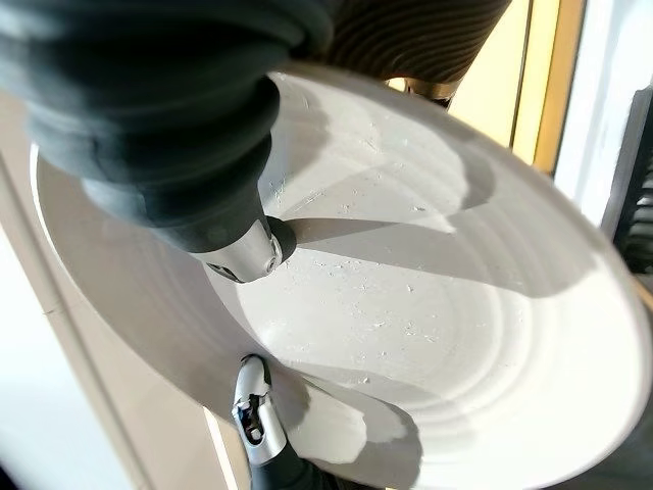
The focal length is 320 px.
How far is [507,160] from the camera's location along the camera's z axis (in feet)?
0.324

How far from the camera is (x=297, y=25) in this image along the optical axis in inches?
2.64

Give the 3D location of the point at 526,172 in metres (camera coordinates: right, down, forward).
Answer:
(0.067, -0.027, 0.100)

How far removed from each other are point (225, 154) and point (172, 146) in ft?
0.040

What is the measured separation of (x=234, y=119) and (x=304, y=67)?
21mm

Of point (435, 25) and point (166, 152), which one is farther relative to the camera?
point (435, 25)

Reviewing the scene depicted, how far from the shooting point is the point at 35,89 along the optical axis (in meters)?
0.056

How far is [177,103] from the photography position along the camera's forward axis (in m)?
0.062

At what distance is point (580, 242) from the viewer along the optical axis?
0.109 meters

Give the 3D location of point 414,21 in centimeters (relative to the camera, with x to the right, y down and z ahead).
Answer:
(3.3, -7.5, 10.2)

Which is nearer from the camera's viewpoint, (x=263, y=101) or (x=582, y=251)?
(x=263, y=101)

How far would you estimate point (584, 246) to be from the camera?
10.9cm

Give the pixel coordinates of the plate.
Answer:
(428, 306)

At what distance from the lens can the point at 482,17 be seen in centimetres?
11.0

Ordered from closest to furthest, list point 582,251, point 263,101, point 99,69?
point 99,69, point 263,101, point 582,251

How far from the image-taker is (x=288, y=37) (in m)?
0.068

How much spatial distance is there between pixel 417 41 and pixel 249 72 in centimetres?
7.5

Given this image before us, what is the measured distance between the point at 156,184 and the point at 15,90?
2.8 centimetres
